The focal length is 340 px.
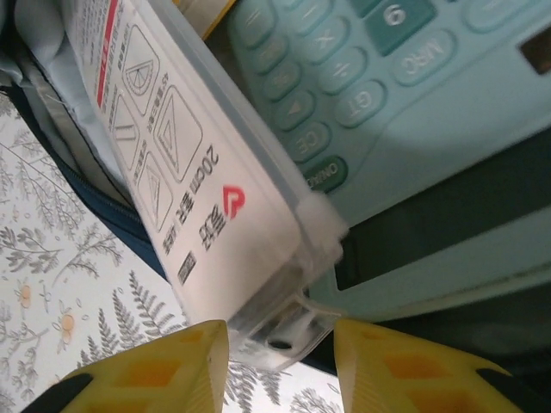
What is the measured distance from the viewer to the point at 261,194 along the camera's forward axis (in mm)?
84

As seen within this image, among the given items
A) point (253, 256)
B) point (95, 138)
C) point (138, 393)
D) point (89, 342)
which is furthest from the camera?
point (89, 342)

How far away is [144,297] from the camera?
8.15 inches

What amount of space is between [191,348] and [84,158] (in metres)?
0.14

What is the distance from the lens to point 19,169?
28.7cm

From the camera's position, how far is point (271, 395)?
163 mm

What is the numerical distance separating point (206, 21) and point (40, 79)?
0.377 feet

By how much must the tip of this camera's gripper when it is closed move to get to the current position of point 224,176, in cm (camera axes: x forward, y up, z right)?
(0.0, 4.4, -1.6)

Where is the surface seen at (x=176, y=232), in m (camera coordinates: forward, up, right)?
(0.117, -0.009, -0.036)

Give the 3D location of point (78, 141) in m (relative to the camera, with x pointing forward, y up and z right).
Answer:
(0.182, 0.035, -0.109)

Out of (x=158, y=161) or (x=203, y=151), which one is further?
(x=158, y=161)

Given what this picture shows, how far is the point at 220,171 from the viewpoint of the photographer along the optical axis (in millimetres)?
94

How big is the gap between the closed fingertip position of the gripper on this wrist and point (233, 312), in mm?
15

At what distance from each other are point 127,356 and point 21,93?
19.1cm

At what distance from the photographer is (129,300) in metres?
0.21

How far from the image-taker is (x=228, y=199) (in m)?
0.09

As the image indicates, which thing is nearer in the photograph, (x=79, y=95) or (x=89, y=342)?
(x=79, y=95)

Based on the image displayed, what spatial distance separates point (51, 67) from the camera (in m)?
0.19

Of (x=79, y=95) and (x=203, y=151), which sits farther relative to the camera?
(x=79, y=95)

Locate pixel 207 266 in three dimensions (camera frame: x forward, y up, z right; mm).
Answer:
(105, -19, -22)

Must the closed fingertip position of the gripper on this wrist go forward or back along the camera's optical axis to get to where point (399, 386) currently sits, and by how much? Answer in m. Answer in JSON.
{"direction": "back", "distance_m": 0.035}

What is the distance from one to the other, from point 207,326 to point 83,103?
0.17 meters

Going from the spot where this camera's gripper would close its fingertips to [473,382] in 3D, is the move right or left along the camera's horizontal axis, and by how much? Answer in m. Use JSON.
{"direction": "right", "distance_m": 0.033}

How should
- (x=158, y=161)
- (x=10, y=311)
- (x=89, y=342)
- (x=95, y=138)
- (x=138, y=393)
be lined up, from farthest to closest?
1. (x=10, y=311)
2. (x=89, y=342)
3. (x=95, y=138)
4. (x=158, y=161)
5. (x=138, y=393)

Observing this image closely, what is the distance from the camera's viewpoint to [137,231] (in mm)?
149

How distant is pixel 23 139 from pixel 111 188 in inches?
7.64
